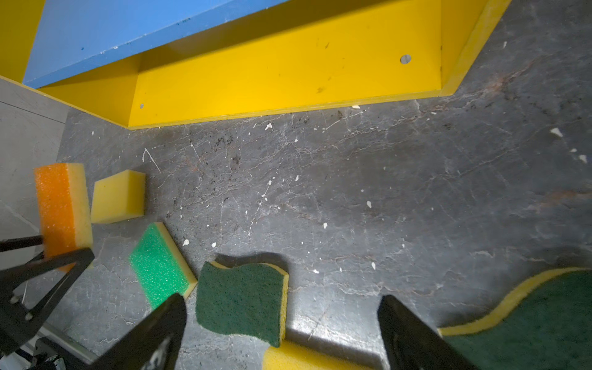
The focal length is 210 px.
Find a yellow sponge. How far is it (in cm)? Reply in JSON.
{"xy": [118, 195], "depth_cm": 34.3}
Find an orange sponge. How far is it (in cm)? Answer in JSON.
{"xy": [60, 182], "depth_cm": 22.9}
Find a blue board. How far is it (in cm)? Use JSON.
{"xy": [89, 32], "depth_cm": 21.5}
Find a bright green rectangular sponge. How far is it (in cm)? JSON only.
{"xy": [157, 261], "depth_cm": 29.4}
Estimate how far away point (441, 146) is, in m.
0.20
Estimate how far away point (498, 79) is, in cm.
18.8
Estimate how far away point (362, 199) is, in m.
0.22
